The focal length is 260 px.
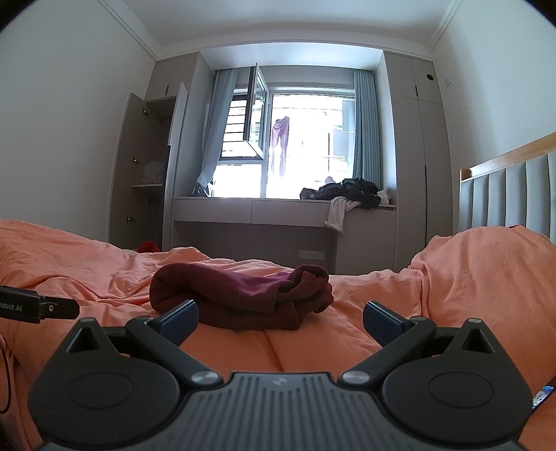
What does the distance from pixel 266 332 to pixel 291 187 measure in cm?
253.0

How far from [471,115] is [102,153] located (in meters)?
2.91

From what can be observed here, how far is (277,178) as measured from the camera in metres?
2.70

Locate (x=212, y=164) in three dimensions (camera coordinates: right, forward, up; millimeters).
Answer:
(-655, 2343, 742)

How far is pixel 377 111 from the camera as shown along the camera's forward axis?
222.7cm

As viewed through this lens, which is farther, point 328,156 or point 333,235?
point 328,156

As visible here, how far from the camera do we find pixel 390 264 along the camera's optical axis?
1.86 meters

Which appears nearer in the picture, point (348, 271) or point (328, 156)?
point (348, 271)

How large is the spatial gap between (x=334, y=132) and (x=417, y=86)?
1.12 m

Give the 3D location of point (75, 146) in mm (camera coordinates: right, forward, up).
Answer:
(-1494, 1347, 698)

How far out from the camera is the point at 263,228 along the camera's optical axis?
2.46m

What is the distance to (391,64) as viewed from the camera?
1.81 m

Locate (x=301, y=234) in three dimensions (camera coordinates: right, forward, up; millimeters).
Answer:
(193, 2434, 73)

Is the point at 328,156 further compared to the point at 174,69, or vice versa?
the point at 328,156

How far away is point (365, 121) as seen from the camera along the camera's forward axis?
2274 mm

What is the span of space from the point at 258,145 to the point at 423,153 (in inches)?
60.67

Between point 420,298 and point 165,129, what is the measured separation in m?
2.86

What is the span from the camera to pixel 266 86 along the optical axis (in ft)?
8.02

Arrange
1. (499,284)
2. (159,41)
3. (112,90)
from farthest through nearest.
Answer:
1. (159,41)
2. (112,90)
3. (499,284)

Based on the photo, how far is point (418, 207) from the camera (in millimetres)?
1829

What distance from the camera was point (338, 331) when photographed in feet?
1.03

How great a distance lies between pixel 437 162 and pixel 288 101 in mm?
1796

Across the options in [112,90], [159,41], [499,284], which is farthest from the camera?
[159,41]
